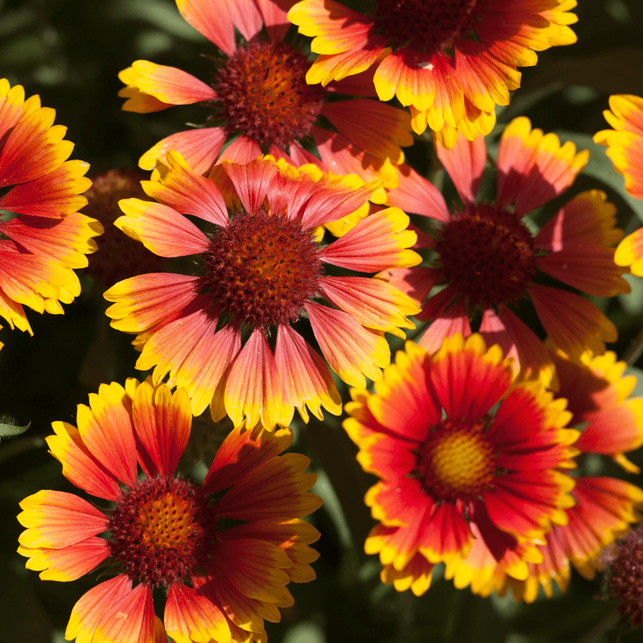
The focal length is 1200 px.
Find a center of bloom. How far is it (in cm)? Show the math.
Position in the image: (262, 269)
Edge pixels: (205, 264), (320, 275)
Size in pixels = sqrt((320 - 205)^2 + (275 - 264)^2) = 116 px
Actual size ≈ 2.5 cm
Distance = focal length * actual size / size in pixels = 1200 * 2.5 / 116 = 25.9 cm
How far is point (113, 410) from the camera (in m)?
0.26
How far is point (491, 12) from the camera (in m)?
0.28
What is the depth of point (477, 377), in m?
0.27
